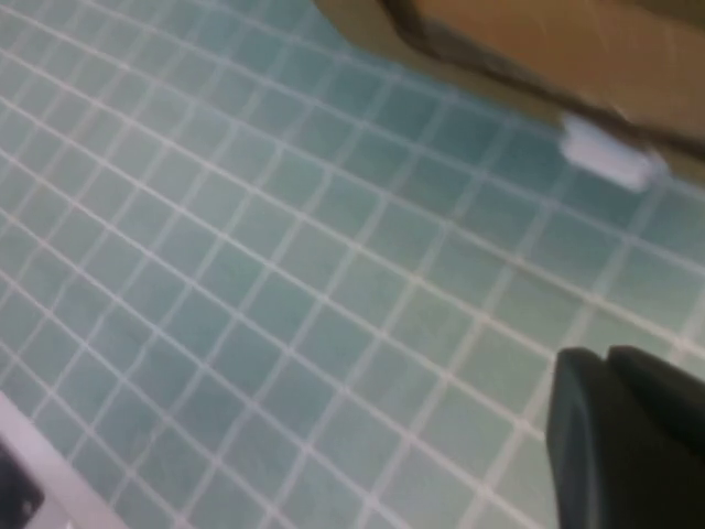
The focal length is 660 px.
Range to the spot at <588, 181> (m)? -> 0.402 metres
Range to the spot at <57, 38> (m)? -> 0.645 metres
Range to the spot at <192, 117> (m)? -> 0.542 metres
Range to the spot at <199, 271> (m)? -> 0.481 metres
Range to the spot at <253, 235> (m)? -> 0.476 metres
